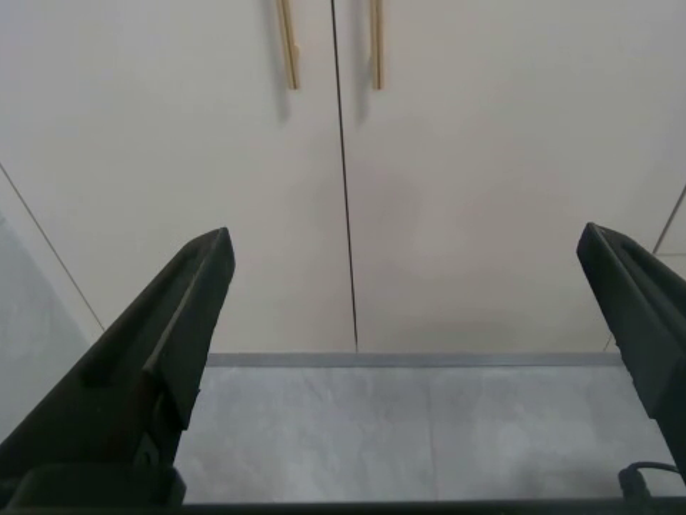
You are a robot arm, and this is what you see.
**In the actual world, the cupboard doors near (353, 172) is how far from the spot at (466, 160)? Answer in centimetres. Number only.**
12.1

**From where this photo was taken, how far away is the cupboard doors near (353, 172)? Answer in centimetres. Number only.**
50.5

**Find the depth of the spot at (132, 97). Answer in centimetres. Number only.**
46.7

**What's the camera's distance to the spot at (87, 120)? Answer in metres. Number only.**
0.487

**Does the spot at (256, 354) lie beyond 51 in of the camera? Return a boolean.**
False

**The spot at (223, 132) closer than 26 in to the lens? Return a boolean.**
True

